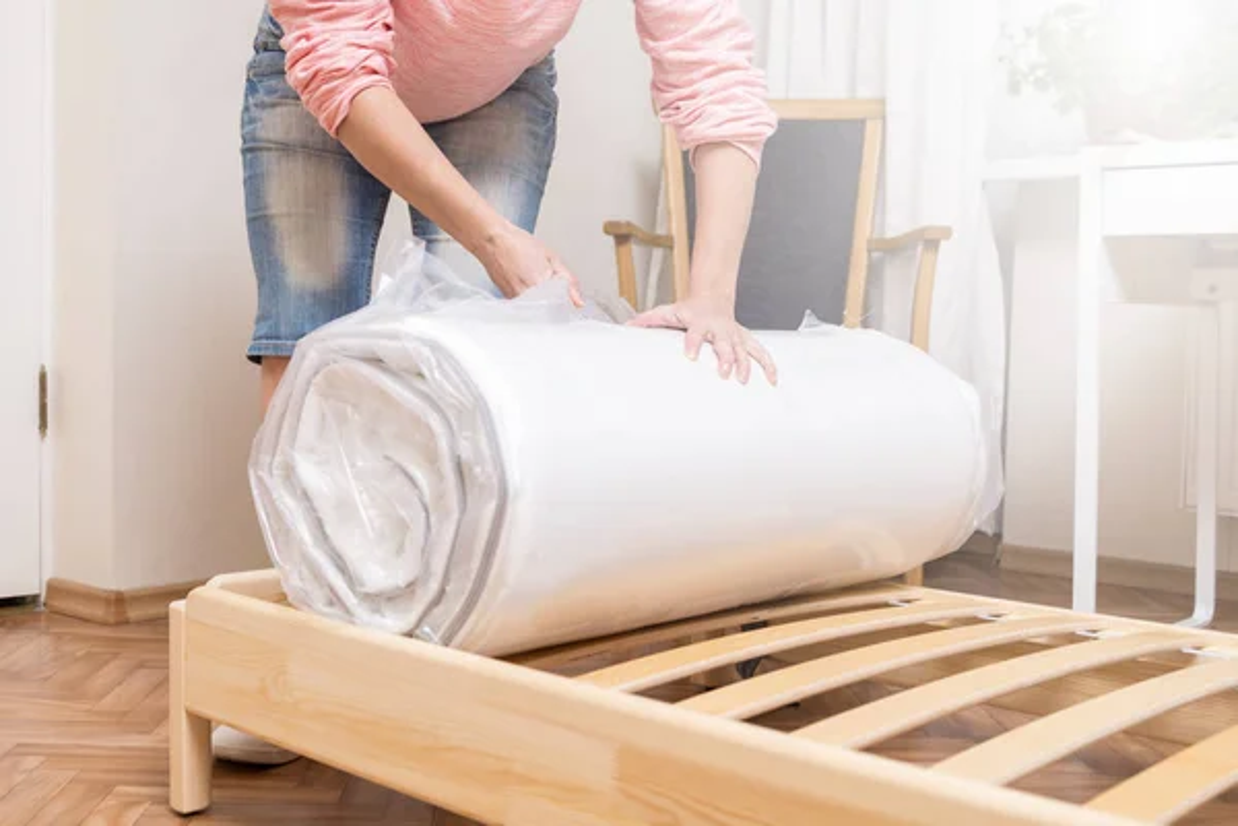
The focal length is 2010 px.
**I need the width of the table leg @ (x=1090, y=391).**
0.03 m, roughly.

**Held next to each other, which is bigger, the table leg @ (x=1090, y=391) or the bed frame leg @ (x=184, y=729)?**
The table leg, in real size.

**Determine the physical width of the bed frame leg @ (x=184, y=729).**
Best guess: 0.05 m.

**Which one is less deep in the scene, the white shoe @ (x=246, y=748) or the table leg @ (x=1090, y=391)?**
Closer: the white shoe

**Checking: how far is the bed slat @ (x=869, y=665) from my camera right now?**
Around 2.24 m.

**How far away does the bed frame leg @ (x=184, y=729) sit from the point where this was shot?**
Roughly 2.34 m from the viewpoint.

